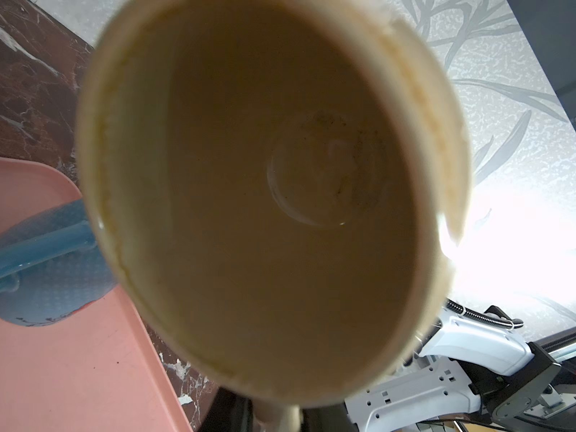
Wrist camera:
In terms of depth, which comes first from the camera: the surface at (x=21, y=105) or the surface at (x=61, y=49)?
=> the surface at (x=21, y=105)
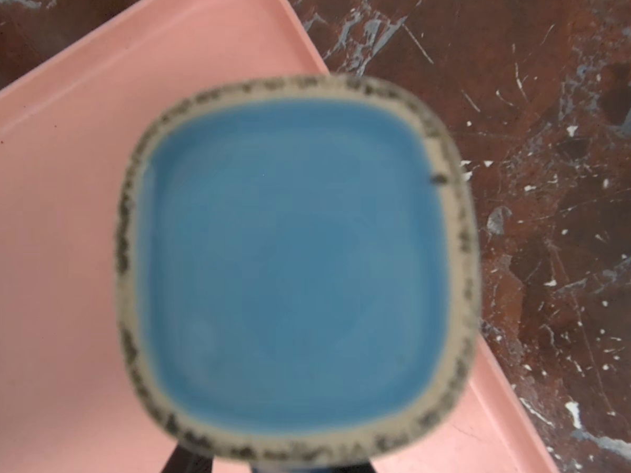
In terms of depth, which comes first from the camera: the surface at (x=581, y=0) or the surface at (x=27, y=210)?
=> the surface at (x=27, y=210)
